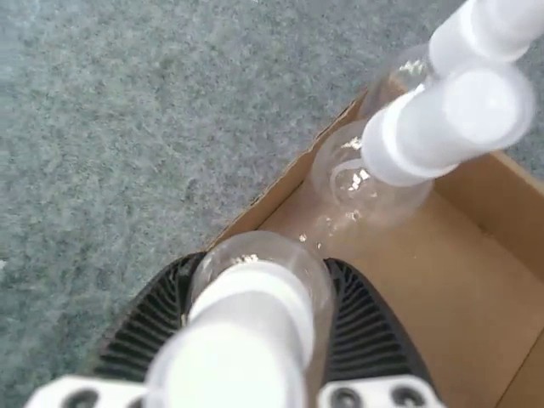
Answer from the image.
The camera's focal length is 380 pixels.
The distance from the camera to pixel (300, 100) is 0.247 m.
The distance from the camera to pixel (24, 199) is 0.206 m.
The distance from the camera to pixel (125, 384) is 0.078 m.
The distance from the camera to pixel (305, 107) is 0.246 m.
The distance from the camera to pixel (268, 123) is 0.239 m.
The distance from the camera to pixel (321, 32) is 0.270 m.
